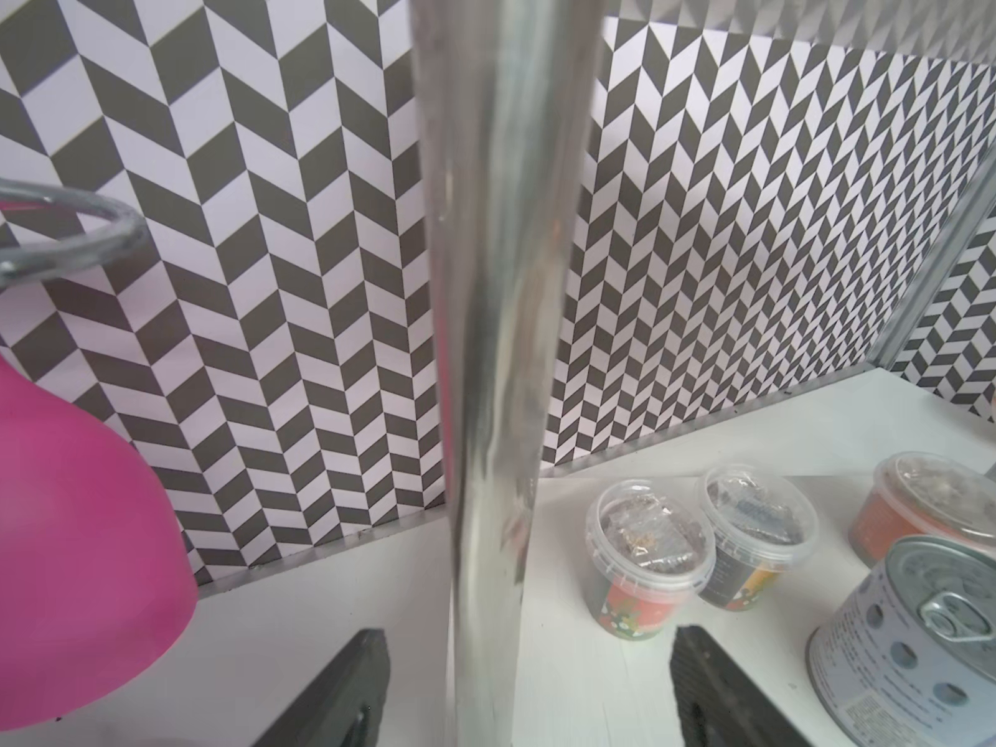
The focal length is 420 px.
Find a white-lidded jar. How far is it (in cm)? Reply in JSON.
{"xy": [762, 515], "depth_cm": 25.1}
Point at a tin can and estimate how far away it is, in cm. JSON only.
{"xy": [941, 655], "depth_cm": 18.3}
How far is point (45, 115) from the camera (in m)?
0.182
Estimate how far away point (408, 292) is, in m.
0.299
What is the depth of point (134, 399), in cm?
25.3
